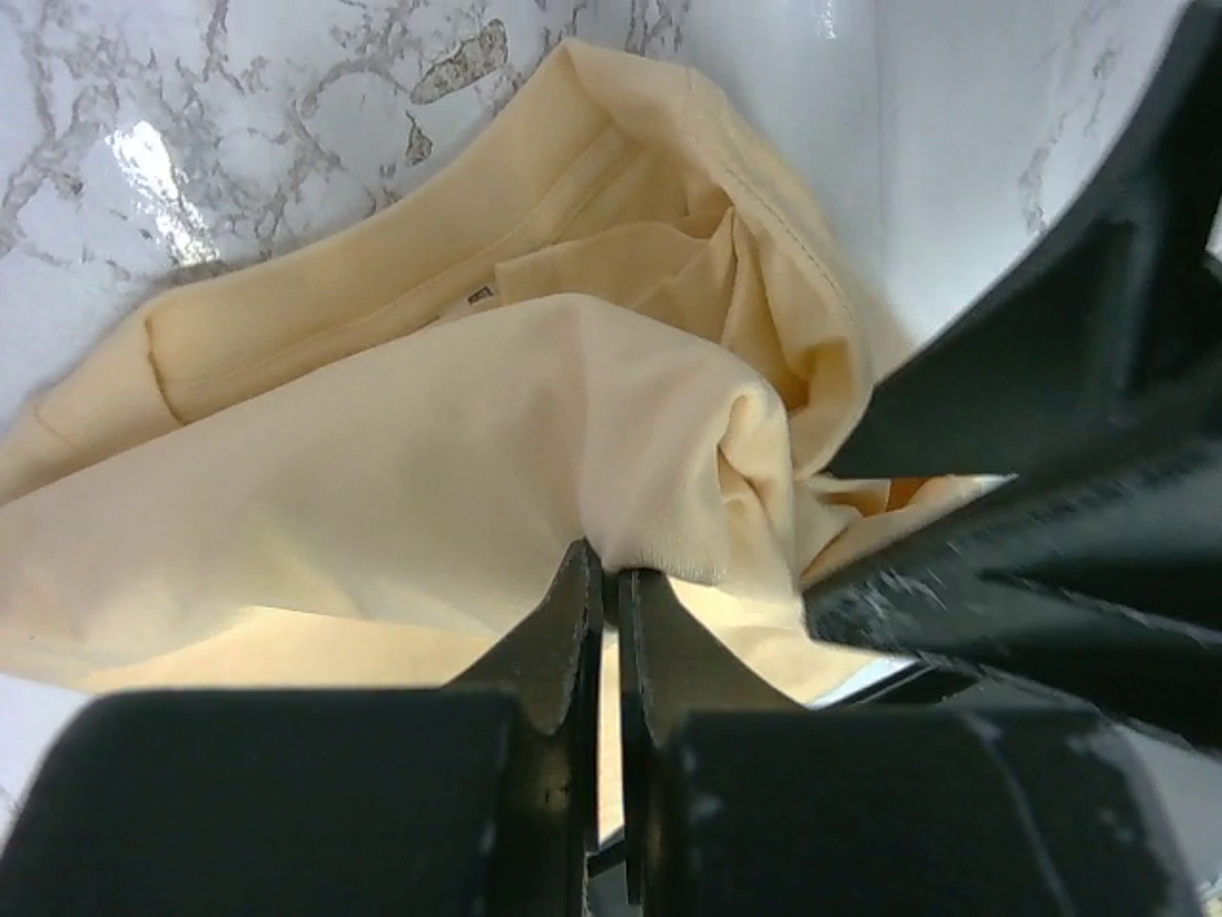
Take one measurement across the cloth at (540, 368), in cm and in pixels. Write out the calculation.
True span ≈ 18.7 cm
Edges: (85, 364), (872, 372)
Apparent span = √((872 − 85)² + (372 − 364)²) = 787 px
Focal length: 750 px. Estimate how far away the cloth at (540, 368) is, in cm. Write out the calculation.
Distance = focal length × true span ÷ apparent span = 750 × 18.7 ÷ 787 = 17.8 cm
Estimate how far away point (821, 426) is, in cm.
18.8
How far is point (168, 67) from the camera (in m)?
0.155
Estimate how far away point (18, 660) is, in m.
0.184
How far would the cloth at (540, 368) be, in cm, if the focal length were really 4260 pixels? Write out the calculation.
Distance = focal length × true span ÷ apparent span = 4260 × 18.7 ÷ 787 = 101.2 cm
